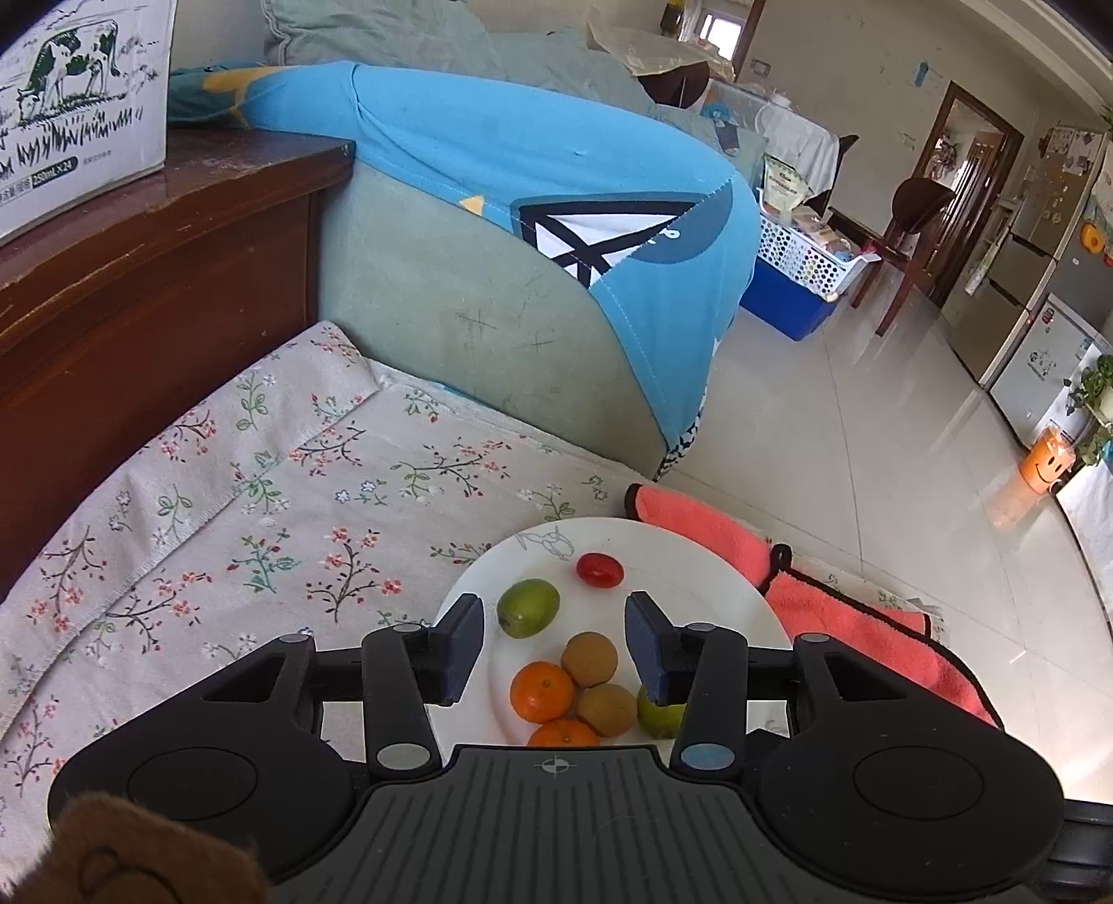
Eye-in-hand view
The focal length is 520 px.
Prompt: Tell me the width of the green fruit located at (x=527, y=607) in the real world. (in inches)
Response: Approx. 1.3 in

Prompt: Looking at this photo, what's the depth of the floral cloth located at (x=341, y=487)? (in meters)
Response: Approx. 0.313 m

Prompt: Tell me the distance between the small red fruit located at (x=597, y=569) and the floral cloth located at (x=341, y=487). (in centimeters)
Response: Approx. 16.8 cm

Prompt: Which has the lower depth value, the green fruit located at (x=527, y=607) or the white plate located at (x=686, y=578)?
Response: The green fruit

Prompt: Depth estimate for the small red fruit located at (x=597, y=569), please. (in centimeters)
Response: Approx. 29.6 cm

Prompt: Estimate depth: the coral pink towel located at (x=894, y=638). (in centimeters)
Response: Approx. 27.0 cm

